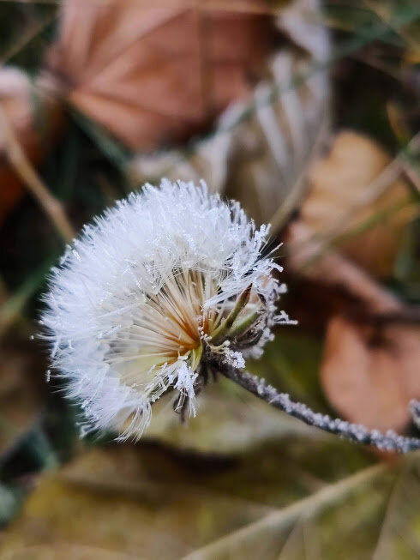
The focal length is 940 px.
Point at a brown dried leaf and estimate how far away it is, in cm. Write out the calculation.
Pixel: (358, 201)
Edges: (338, 135), (381, 275)
Size in the image = √((381 - 338)² + (275 - 135)²) = 146 px
Actual size ≈ 3.2 cm
Distance = focal length × actual size / size in the image = 940 × 3.2 / 146 = 20.6 cm
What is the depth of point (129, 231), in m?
0.15
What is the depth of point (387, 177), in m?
0.20
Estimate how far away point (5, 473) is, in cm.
20.2
